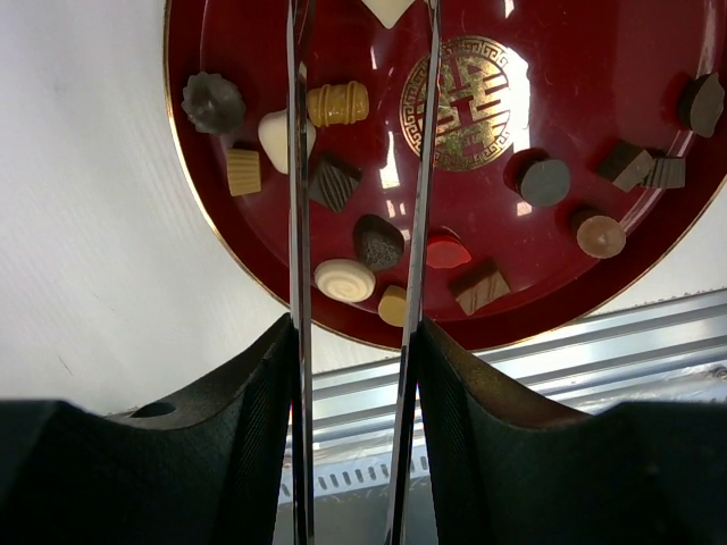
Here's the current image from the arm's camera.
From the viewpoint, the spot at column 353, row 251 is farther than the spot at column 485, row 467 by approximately 209 mm.
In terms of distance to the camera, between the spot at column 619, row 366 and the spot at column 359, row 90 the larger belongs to the spot at column 619, row 366.
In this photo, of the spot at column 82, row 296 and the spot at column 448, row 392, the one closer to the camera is the spot at column 448, row 392.
